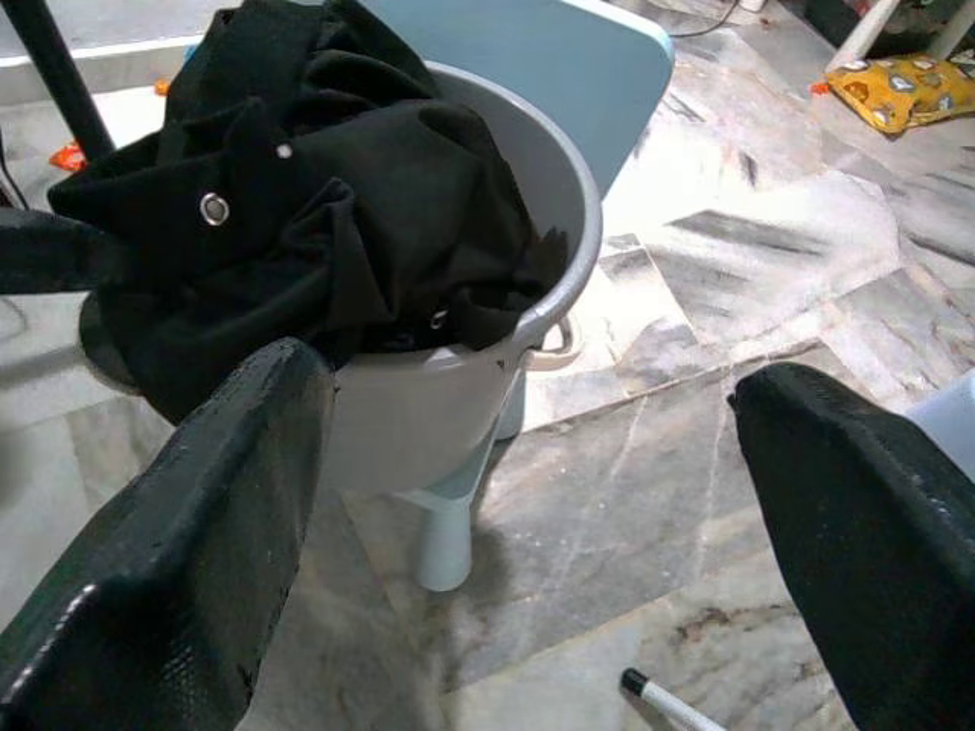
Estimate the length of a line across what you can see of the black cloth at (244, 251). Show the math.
Actual size ≈ 24.3 cm
Endpoints: (111, 339), (463, 107)
Size in the image = √((463 − 111)² + (339 − 107)²) = 422 px
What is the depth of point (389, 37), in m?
0.446
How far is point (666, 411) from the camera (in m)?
1.058
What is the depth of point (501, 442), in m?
0.989
